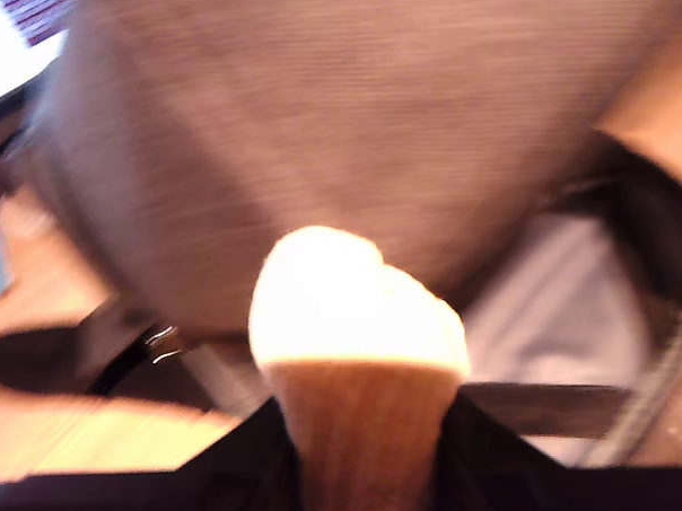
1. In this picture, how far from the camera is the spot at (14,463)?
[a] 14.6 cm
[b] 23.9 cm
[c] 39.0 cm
c
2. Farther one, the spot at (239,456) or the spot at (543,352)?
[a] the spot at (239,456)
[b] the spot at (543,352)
b
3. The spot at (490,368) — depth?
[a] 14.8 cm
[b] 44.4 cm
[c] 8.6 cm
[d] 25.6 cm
d
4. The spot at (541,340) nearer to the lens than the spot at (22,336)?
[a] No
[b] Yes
b
